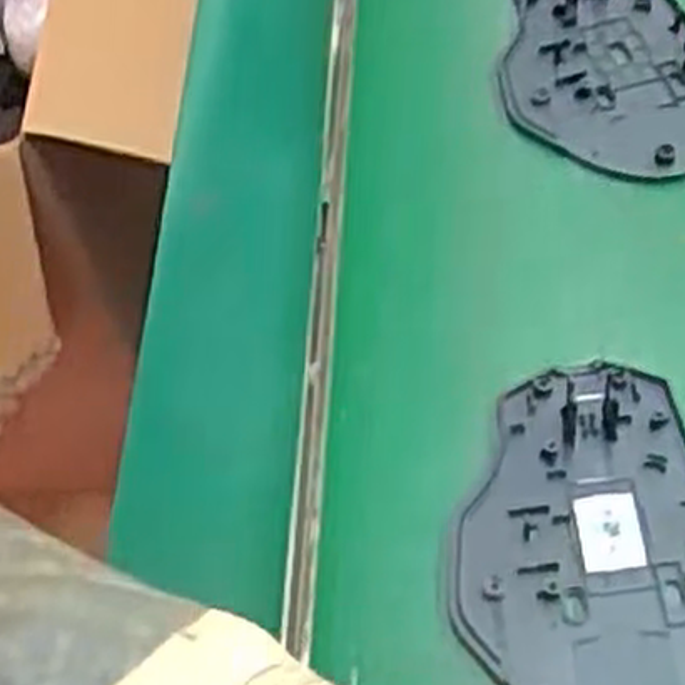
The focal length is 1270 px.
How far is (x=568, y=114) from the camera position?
43.0cm

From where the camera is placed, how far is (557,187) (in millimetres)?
414

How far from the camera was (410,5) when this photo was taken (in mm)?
494

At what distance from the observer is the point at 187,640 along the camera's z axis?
272 millimetres

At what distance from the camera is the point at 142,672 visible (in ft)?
0.86

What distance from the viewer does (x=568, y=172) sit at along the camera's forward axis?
416 millimetres

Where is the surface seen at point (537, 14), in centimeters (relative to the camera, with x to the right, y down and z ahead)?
(7.1, -12.0, 46.0)

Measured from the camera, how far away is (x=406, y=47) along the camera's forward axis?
479 millimetres

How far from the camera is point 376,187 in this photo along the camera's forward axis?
442mm

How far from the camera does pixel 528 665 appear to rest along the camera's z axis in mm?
320
